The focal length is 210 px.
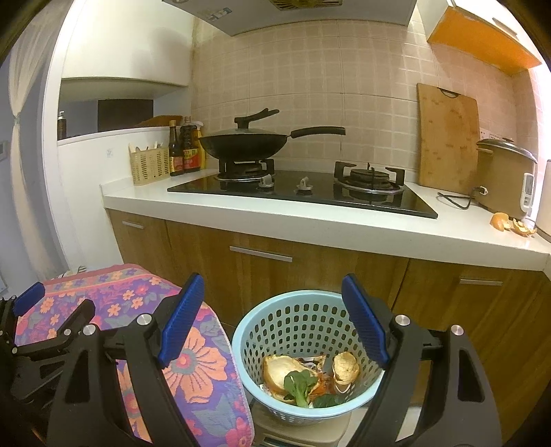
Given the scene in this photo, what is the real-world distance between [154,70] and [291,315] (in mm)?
1171

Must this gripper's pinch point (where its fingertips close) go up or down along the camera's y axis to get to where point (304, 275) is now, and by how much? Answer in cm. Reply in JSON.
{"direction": "down", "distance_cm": 7.1}

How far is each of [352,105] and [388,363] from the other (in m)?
0.938

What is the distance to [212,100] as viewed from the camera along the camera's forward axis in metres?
0.967

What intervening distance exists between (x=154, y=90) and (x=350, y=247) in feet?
4.155

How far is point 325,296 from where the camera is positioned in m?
0.415

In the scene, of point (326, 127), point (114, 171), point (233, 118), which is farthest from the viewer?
point (233, 118)

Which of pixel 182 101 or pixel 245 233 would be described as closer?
pixel 245 233

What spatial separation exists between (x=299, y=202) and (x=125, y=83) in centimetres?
99.6

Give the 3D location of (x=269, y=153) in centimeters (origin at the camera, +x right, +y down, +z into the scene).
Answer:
(-1.7, -23.2, 67.0)

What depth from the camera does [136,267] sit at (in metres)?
0.394

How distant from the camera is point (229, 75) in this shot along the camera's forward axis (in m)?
0.886

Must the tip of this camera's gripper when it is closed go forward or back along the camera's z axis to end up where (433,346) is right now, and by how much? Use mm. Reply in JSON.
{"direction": "back", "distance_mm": 71}

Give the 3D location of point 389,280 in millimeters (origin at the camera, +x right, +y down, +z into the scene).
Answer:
(226, 111, 365)

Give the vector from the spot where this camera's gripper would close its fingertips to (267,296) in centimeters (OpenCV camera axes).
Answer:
(-2.0, 14.2, 36.7)

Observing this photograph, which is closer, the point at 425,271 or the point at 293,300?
the point at 425,271

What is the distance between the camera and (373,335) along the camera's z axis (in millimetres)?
73

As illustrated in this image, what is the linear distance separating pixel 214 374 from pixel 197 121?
3.667ft

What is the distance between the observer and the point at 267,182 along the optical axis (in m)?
0.519

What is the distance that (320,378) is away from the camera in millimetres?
375

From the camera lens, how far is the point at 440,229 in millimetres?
303

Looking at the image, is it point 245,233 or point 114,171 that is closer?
point 245,233

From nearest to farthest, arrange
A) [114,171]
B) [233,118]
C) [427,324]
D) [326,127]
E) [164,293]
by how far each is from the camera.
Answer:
[164,293] → [427,324] → [326,127] → [114,171] → [233,118]

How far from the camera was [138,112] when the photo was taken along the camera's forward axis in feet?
3.285

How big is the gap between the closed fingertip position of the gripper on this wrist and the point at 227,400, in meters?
0.177

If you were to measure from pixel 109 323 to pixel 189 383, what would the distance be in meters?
0.183

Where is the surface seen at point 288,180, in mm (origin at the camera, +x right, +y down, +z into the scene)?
(44, -138, 659)
